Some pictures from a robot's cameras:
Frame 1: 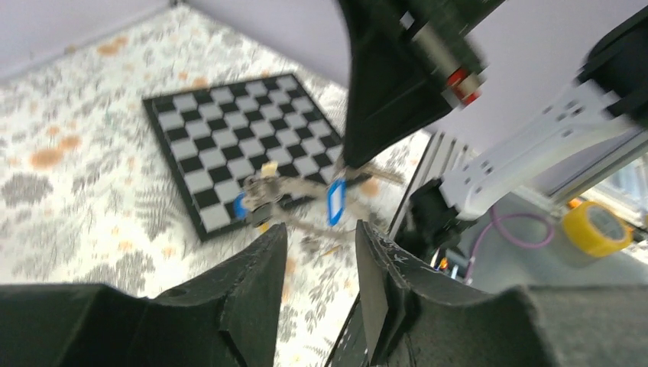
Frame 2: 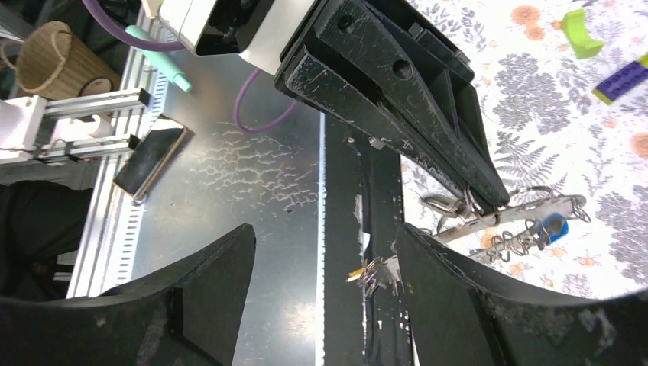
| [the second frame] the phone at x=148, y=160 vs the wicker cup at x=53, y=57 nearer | the phone |
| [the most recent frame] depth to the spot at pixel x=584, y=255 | 43 cm |
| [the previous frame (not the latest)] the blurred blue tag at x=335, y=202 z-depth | 26 cm |
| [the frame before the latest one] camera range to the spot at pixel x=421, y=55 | 17 cm |
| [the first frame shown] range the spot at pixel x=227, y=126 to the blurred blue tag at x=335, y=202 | 41 cm |
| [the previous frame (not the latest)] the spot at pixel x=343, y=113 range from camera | 73 cm |
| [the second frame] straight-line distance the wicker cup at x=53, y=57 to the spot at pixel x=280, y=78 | 216 cm |
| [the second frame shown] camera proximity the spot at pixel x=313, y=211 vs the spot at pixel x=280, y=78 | the spot at pixel x=280, y=78 |
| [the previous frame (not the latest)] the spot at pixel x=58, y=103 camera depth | 57 cm |
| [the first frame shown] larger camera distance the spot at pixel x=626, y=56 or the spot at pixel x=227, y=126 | the spot at pixel x=227, y=126 |
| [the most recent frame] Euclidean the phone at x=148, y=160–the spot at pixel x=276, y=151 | 26 cm |
